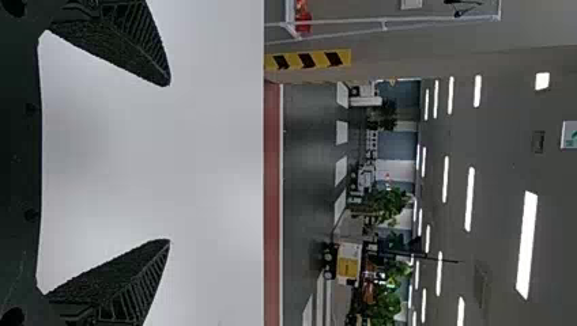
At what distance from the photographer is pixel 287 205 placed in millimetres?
3561

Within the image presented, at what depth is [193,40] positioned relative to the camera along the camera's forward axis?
373mm

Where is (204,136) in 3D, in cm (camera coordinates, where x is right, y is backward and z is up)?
(-11.4, -40.2, 3.5)

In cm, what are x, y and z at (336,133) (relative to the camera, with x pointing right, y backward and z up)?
(110.8, -679.5, 64.5)

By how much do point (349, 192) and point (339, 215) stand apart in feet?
6.133

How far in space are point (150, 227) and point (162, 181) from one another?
0.170 ft

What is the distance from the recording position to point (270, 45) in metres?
2.092

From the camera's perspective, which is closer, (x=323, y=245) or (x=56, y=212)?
(x=56, y=212)

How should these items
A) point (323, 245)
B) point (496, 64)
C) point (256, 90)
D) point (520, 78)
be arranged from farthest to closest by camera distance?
point (323, 245) > point (520, 78) > point (496, 64) > point (256, 90)

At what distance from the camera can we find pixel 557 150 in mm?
2963

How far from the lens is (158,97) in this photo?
322mm

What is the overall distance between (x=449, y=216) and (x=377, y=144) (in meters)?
4.682

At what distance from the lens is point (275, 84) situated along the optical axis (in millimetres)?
2969

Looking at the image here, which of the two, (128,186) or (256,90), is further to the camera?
(256,90)

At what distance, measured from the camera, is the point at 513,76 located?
4059mm

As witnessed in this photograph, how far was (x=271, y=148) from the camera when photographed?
2.954 metres

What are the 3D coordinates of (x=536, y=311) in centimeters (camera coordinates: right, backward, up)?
(272.2, -320.6, -165.0)

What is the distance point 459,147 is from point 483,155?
179.0 centimetres

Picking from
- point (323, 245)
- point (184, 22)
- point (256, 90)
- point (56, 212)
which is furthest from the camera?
point (323, 245)

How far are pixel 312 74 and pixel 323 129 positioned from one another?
300.2 cm

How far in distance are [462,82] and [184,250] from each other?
26.052 feet

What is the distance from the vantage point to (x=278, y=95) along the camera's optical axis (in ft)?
10.085

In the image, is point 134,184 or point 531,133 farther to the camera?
point 531,133
